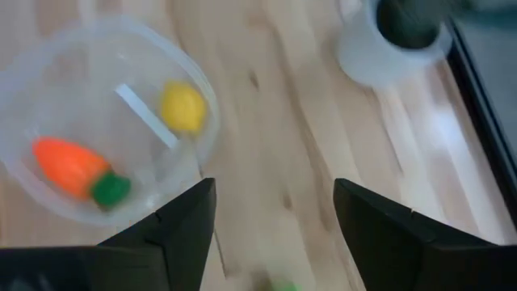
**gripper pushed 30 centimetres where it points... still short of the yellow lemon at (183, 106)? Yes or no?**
no

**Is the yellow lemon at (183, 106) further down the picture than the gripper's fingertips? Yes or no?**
no

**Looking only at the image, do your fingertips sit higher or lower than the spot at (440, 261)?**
higher

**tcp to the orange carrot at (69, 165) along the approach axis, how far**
10.3 centimetres

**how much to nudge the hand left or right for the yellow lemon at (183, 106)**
left 7.9 centimetres

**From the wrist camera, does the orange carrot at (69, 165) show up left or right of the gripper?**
left

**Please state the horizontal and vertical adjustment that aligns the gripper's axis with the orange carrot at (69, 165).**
left 17.0 centimetres and down 3.8 centimetres

